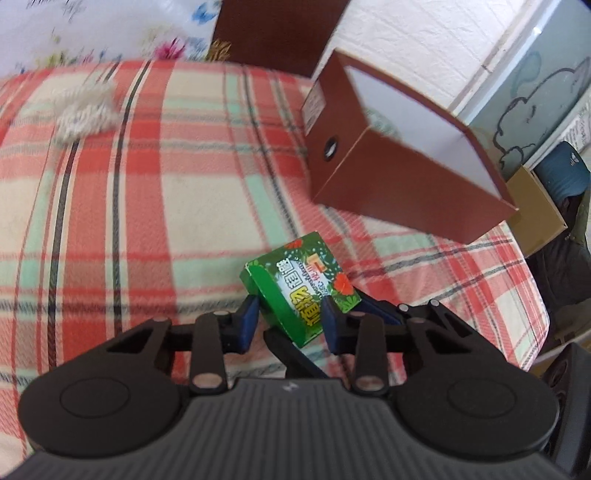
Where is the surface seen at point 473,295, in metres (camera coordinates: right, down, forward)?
(0.231, 0.072, 0.282)

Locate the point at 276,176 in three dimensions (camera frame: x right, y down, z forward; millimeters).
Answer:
(-11, -60, 267)

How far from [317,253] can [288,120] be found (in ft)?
0.742

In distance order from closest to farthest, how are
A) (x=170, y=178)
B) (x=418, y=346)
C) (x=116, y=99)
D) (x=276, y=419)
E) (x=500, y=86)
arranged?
(x=276, y=419)
(x=418, y=346)
(x=170, y=178)
(x=116, y=99)
(x=500, y=86)

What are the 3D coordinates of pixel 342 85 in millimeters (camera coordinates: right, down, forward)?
(54, -152, 241)

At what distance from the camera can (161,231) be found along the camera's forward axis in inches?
7.40

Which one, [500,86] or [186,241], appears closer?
[186,241]

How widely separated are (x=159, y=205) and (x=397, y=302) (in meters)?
0.221

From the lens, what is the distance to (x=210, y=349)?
0.241 feet

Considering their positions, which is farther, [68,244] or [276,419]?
[68,244]

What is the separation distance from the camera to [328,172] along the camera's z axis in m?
0.241

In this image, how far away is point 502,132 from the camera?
2.503 ft

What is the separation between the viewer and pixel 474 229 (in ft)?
1.028

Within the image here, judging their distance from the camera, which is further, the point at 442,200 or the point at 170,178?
the point at 442,200

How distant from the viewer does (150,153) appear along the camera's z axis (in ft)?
0.731

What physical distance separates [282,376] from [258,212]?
0.436 ft

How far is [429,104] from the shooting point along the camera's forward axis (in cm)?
34.0

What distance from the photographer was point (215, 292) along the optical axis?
180mm

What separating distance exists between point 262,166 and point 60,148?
8.16 inches

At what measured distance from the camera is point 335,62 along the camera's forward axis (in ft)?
0.861

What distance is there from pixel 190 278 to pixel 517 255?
1.893 feet

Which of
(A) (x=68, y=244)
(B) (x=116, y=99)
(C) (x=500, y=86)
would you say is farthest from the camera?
(C) (x=500, y=86)
